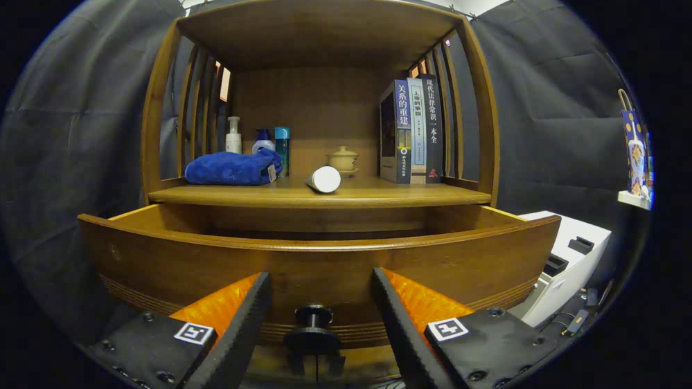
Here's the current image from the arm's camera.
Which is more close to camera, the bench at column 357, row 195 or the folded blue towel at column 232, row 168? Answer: the bench
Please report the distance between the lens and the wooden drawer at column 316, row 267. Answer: 16 cm
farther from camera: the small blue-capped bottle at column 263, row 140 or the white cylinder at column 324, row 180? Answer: the small blue-capped bottle
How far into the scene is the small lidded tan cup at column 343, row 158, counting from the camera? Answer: 60 cm
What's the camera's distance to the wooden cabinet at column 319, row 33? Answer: 41 cm
